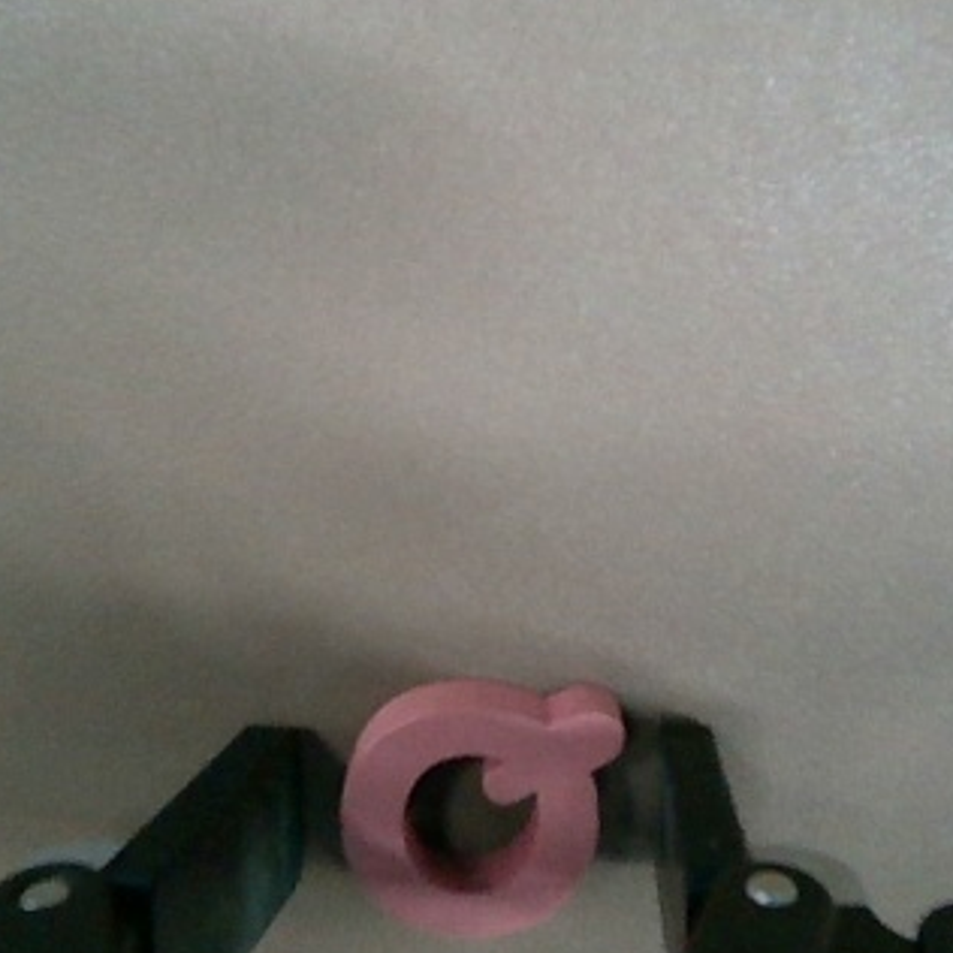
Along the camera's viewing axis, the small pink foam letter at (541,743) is 5.7 inches out.
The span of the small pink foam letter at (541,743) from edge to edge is 1.2 inches.
